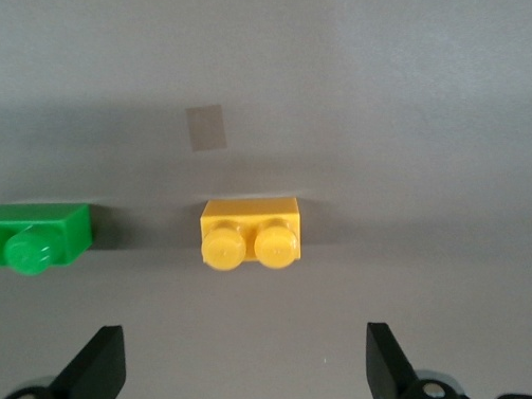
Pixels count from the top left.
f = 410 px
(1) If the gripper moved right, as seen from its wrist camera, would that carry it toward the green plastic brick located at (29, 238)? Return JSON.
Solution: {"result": "no"}
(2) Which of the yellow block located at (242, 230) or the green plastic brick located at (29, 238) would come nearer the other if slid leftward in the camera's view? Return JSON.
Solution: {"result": "the yellow block"}
